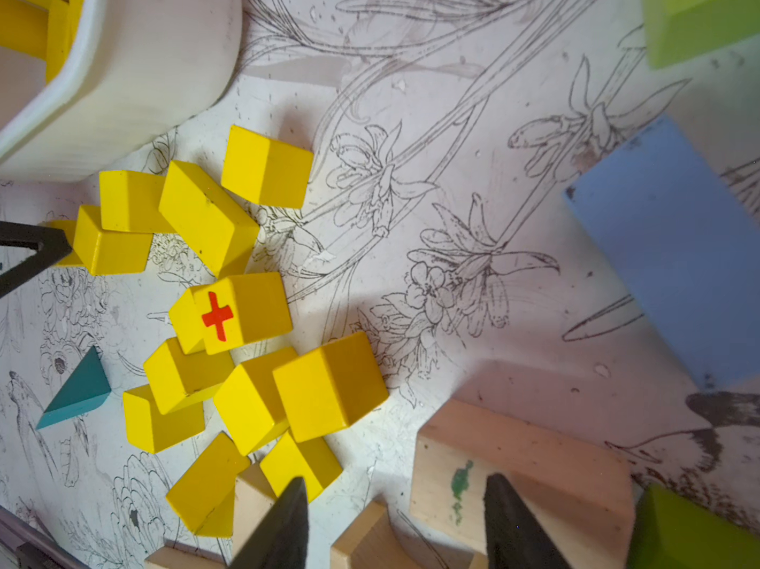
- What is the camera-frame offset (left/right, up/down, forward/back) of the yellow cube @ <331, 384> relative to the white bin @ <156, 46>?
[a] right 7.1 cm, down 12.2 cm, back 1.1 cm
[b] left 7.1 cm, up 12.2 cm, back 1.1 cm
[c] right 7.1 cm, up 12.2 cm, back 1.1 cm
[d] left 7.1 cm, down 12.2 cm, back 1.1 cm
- a
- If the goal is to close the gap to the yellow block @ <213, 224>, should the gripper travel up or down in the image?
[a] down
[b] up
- b
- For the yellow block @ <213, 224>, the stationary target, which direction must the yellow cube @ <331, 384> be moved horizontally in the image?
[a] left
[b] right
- a
